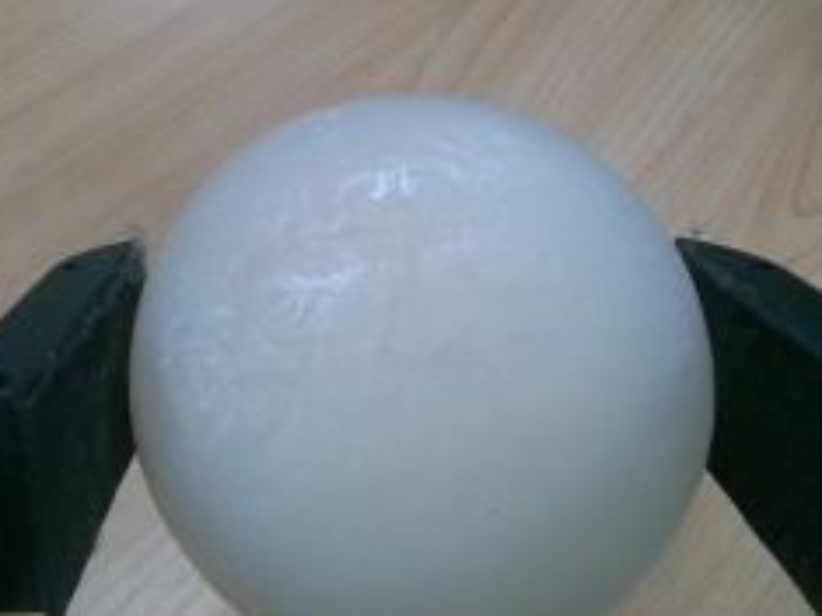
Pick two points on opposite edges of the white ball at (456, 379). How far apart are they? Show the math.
Real size ≈ 6.0 cm
Endpoints: (134, 379), (708, 379)
Size in pixels = 708 - 134 = 574 px
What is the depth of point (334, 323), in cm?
7.3
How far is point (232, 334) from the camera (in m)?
0.07
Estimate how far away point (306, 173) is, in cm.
8.1
